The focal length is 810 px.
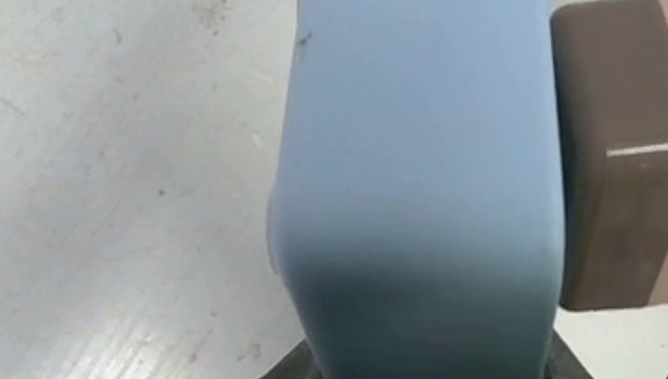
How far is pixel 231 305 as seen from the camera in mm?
267

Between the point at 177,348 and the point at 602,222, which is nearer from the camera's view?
the point at 602,222

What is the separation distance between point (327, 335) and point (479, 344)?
0.016 m

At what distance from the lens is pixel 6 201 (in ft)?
0.791

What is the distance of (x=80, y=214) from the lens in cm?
24.9

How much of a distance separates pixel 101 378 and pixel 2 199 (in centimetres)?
5.8

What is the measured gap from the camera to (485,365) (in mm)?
87

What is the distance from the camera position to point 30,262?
243 millimetres

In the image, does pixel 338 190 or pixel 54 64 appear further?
pixel 54 64

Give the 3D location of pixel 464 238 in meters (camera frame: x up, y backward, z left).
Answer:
(-0.004, -0.070, -0.012)

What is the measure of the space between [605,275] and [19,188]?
0.187 m

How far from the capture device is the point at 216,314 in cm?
26.5

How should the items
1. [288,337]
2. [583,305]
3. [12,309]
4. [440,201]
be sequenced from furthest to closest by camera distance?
[288,337] → [12,309] → [583,305] → [440,201]

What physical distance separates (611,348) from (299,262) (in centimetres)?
29.5

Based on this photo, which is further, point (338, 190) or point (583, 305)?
point (583, 305)

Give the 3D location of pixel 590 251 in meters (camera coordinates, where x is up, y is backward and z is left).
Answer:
(-0.008, -0.096, -0.032)

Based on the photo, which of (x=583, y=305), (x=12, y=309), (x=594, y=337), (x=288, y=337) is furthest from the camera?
(x=594, y=337)

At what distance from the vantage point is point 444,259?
0.071 m

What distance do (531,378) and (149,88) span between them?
0.629ft

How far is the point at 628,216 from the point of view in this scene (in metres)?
0.090

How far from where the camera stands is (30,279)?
0.243 meters

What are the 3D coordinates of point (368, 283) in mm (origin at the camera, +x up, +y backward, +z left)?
(-9, -74, -3)

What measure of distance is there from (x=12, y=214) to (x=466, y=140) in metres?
0.195
